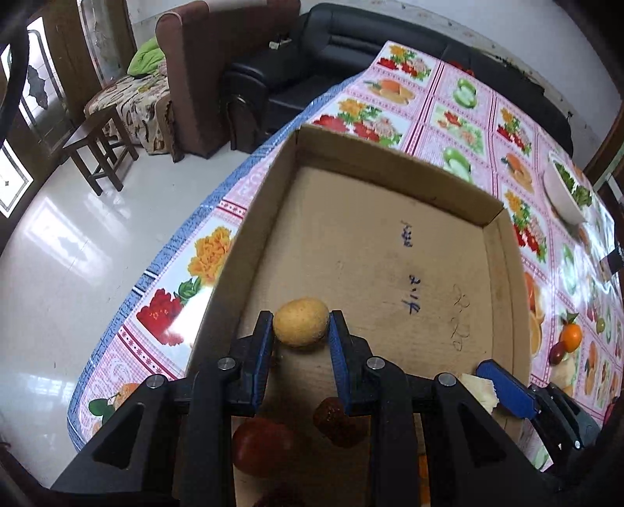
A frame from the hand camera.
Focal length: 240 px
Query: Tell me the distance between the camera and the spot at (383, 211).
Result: Depth: 17.9 cm.
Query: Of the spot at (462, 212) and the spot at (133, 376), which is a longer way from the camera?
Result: The spot at (462, 212) is farther.
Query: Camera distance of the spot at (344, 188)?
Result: Around 18.5 cm.
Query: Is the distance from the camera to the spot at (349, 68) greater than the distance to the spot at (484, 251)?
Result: yes
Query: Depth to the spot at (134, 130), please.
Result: Depth: 118.1 cm.
